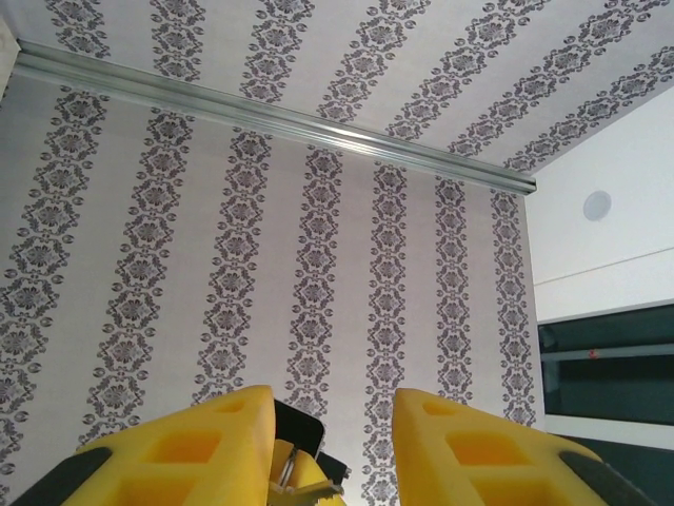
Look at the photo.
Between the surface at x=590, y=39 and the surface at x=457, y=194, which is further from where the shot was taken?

The surface at x=457, y=194.

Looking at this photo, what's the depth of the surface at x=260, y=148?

About 72.7 cm.

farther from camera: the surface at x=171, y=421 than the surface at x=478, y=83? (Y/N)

N.

